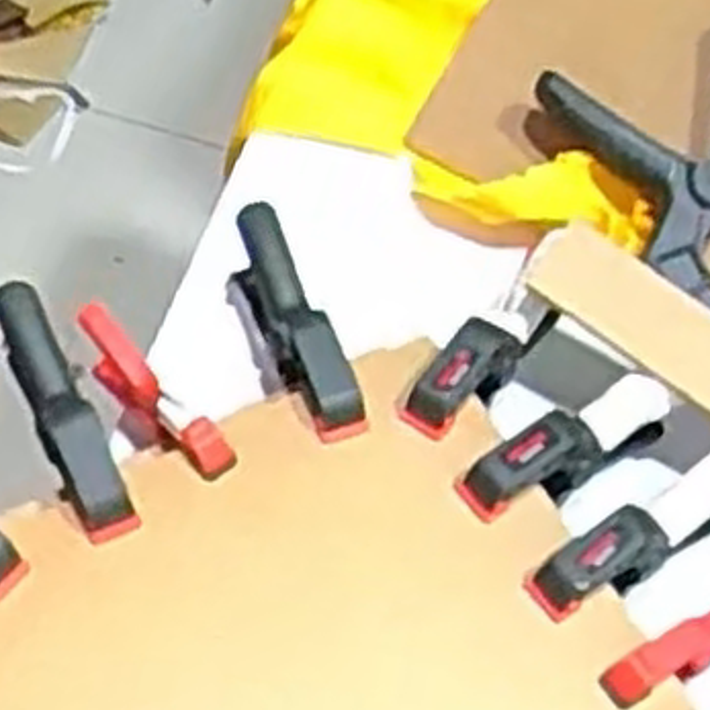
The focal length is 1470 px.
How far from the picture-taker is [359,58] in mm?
745

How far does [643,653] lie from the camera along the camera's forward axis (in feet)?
1.77

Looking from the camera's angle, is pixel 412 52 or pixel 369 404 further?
pixel 412 52

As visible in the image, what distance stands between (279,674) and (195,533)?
0.07 metres

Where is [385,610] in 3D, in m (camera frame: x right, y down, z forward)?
(0.012, 0.100, 0.568)

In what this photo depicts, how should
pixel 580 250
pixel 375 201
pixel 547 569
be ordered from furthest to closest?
pixel 375 201 > pixel 580 250 > pixel 547 569

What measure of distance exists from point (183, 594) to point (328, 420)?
0.09m

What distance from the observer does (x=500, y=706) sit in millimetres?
546

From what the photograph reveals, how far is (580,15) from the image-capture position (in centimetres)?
87.0

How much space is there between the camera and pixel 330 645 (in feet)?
1.84

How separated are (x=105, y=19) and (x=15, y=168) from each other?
0.698 feet

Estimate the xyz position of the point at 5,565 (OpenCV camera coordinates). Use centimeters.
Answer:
(-13.4, 8.1, 55.8)

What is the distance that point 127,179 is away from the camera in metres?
1.71

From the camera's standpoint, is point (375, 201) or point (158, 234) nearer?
point (375, 201)

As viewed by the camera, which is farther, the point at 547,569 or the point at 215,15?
the point at 215,15

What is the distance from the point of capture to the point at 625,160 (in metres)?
0.70

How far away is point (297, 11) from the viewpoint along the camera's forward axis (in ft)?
2.65

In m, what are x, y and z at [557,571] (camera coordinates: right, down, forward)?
(0.077, 0.083, 0.555)

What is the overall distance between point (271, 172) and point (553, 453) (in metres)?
0.24

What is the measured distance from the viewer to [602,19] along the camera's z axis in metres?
0.86

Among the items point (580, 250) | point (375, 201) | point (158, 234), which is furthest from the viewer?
point (158, 234)

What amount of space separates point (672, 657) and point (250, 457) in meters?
0.19

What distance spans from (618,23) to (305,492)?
1.324ft
